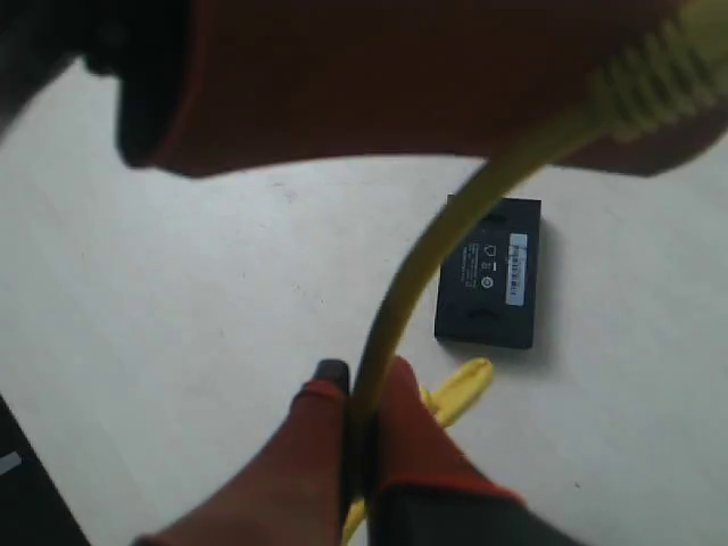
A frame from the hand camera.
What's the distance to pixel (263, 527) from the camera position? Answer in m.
0.061 m
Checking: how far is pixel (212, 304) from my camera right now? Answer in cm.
35.6 cm
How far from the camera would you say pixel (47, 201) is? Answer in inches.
15.5 in
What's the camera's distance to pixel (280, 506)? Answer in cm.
6.6 cm
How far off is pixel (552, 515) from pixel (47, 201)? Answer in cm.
37.6 cm
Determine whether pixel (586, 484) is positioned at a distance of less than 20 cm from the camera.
no
